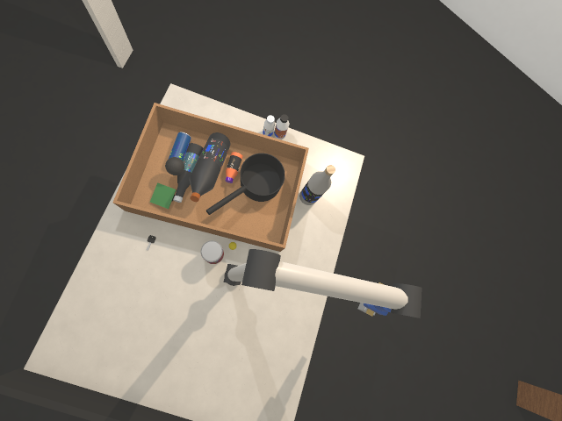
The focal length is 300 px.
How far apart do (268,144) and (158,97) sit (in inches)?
54.88

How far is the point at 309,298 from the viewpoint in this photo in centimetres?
113.1

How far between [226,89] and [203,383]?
1954 mm

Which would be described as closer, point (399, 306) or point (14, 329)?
point (399, 306)

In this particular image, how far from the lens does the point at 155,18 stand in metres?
2.303

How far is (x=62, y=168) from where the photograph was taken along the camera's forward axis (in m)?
1.930

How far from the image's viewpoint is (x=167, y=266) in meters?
1.083

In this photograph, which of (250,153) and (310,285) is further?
(250,153)

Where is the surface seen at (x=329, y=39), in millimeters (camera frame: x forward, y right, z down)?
(2505, 410, -1445)

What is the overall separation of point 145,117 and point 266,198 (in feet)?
4.730

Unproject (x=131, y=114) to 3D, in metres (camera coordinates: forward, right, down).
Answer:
(2.087, -1.050, -0.674)

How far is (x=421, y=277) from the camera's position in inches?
83.22

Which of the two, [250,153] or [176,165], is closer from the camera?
[176,165]

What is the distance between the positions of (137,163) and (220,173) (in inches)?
11.91

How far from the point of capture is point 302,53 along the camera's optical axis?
242.7 centimetres

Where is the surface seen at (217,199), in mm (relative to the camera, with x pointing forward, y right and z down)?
(1167, -250, -43)

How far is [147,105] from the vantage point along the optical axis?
2.121m

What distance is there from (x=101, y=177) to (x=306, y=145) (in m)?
1.451

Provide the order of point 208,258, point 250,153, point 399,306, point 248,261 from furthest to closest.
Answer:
point 250,153 > point 208,258 > point 399,306 > point 248,261

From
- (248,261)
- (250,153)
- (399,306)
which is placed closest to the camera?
(248,261)

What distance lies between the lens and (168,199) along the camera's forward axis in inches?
43.79

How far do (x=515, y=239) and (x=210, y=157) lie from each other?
245.2 cm

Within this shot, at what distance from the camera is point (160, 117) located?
3.828ft
